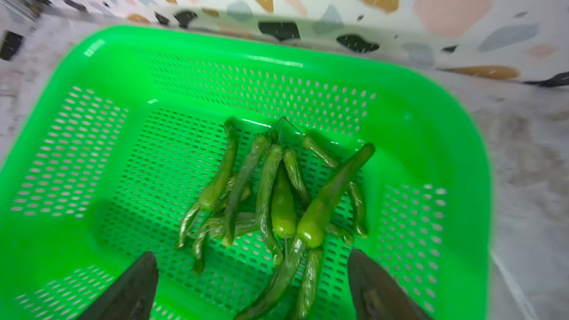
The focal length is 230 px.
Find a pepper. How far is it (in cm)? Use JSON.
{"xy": [317, 217], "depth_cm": 18.6}
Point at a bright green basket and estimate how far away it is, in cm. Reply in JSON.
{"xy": [114, 159], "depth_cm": 29.2}
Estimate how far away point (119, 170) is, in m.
0.293
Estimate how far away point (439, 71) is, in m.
0.269
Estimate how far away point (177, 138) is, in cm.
28.9
